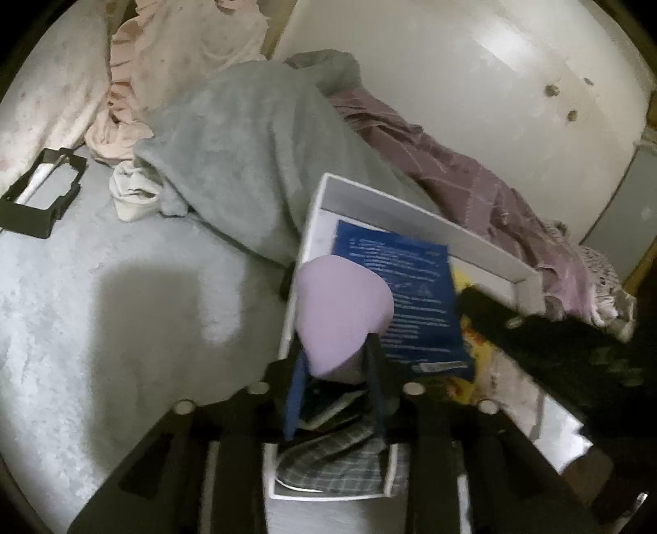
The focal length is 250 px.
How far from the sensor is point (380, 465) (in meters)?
0.098

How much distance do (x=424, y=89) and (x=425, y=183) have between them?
0.816m

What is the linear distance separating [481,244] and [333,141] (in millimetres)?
160

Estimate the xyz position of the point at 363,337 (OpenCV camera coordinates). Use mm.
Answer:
(14, 29, 114)

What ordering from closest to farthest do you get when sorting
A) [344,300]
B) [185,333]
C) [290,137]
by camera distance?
[344,300] → [185,333] → [290,137]

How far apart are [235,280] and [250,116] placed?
138 mm

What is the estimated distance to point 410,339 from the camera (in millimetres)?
149

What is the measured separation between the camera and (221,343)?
15.8 cm

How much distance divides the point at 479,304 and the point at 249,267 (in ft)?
0.596

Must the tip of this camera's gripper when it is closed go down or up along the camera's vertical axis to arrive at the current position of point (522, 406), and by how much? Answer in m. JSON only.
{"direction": "down", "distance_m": 0.084}

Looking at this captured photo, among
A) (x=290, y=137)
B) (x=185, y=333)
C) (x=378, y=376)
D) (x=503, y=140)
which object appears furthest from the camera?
(x=503, y=140)

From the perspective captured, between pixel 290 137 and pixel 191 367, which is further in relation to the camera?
pixel 290 137

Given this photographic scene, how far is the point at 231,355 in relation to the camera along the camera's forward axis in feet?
0.511

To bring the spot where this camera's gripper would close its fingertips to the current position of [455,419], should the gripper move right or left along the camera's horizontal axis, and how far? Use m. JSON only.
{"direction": "right", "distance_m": 0.038}

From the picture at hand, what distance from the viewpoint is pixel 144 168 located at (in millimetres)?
185

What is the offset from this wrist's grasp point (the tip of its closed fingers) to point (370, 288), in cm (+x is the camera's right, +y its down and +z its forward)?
(2.0, -2.8, 0.1)

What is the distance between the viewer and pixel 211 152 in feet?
0.573

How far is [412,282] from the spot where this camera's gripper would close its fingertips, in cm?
7.7

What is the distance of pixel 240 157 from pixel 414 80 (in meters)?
0.920

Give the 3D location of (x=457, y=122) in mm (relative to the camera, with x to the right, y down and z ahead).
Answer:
(499, -616, 788)

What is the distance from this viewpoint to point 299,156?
182 millimetres

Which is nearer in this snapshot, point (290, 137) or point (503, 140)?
point (290, 137)

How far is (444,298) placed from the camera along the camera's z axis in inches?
6.83

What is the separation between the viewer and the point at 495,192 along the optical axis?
0.739 ft

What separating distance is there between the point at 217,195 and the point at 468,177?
258 mm

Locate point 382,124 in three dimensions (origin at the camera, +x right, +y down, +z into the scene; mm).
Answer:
(101, -313, 449)

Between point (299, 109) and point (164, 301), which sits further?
point (299, 109)
